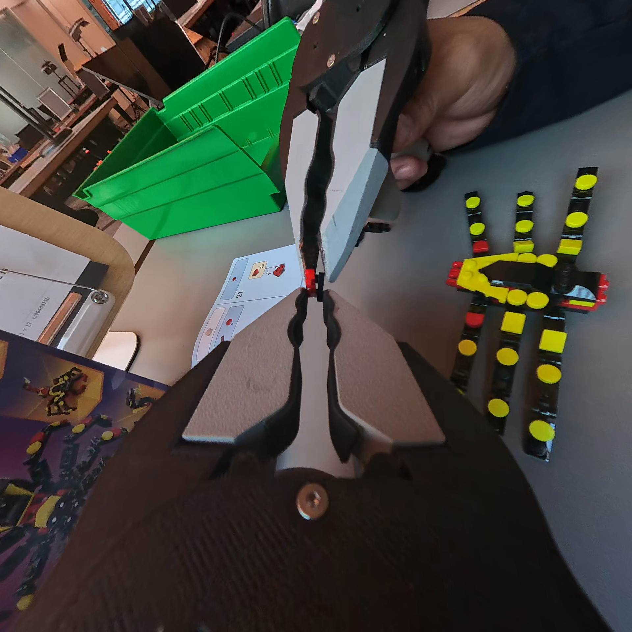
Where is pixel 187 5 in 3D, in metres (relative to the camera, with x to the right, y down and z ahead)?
(-1.241, -3.006, 2.566)

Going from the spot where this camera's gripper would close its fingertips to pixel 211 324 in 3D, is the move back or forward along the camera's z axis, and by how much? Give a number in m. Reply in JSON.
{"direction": "forward", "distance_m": 0.096}

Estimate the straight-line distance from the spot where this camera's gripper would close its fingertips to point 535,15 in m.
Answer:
0.21

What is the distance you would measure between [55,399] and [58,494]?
0.05 meters

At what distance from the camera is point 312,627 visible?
37 millimetres

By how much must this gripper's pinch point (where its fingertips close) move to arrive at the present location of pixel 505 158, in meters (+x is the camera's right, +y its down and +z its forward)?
(0.143, -0.103, 0.047)

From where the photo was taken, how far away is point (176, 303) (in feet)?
1.00

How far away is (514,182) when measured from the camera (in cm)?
18.6

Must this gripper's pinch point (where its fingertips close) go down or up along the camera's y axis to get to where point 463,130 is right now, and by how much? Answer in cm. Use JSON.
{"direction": "up", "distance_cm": 11.0}

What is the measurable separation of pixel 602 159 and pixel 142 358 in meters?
0.41

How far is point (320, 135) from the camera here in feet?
0.48

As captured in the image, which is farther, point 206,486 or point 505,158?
point 505,158

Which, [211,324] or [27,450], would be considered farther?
[211,324]

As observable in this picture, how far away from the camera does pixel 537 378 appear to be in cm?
12.0

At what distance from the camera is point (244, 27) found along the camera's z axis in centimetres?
67.8

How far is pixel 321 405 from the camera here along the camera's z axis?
17.0 cm

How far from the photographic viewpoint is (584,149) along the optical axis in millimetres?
175

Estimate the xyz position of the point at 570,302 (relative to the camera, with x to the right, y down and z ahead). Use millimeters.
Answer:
(120, -7, 125)

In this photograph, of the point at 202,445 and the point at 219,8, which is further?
the point at 219,8

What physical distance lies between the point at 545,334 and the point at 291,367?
0.12 metres

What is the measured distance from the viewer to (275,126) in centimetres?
40.3

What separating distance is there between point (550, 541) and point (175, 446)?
78mm

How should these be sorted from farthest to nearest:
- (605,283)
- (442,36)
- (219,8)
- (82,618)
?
(219,8), (442,36), (605,283), (82,618)

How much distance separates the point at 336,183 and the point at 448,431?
0.12 metres

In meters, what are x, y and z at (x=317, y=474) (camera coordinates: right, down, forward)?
(0.001, 0.089, 0.150)

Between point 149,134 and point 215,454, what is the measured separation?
21.75 inches

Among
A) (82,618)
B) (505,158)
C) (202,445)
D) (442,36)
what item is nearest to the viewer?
(82,618)
